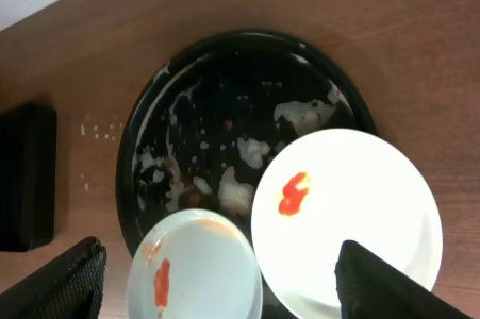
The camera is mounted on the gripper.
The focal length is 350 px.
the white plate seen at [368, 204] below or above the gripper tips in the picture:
Above.
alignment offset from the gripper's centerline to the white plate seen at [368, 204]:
Right: 14.4 centimetres, then down: 13.3 centimetres.
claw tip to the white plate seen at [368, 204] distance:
28.2 centimetres.
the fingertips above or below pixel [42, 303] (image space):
Above.
